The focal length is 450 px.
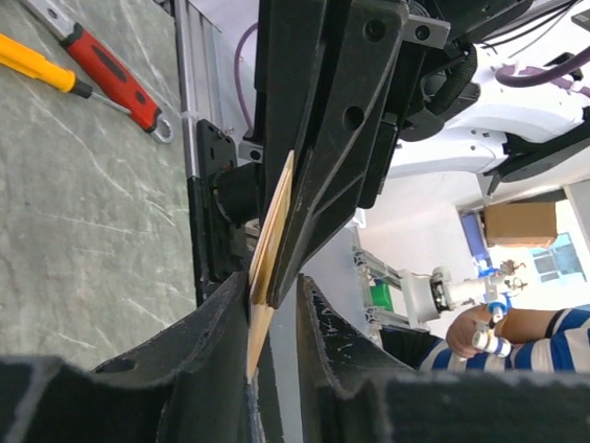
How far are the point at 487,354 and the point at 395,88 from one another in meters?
1.006

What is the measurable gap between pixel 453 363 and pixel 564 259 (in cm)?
175.9

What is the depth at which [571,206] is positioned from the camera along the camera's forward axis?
2.466m

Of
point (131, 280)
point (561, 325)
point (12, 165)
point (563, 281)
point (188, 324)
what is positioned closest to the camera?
point (188, 324)

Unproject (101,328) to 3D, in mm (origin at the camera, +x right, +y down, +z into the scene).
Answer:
(-144, 80, 333)

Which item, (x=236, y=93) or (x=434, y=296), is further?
(x=434, y=296)

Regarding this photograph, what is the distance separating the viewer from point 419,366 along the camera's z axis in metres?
1.111

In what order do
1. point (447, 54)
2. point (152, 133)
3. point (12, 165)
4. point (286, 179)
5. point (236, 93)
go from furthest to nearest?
point (236, 93) → point (152, 133) → point (12, 165) → point (447, 54) → point (286, 179)

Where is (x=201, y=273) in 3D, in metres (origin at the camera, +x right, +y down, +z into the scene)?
(-0.096, 0.053, 0.459)

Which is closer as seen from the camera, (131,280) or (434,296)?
(131,280)

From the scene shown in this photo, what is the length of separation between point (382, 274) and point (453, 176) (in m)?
1.132

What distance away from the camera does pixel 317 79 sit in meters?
0.177

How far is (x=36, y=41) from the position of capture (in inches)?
14.17

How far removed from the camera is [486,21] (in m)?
0.244

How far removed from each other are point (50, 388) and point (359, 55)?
6.29 inches

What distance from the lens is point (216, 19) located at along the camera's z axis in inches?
25.66

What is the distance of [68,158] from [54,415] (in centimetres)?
36.3

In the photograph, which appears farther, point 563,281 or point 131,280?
point 563,281

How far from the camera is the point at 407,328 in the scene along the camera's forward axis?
3.527 ft

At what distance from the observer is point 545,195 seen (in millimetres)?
2459

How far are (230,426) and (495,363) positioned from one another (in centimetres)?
109.5

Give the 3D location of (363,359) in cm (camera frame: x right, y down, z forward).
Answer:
(1.2, 2.4, 7.8)

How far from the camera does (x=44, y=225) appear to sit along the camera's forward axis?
316 mm
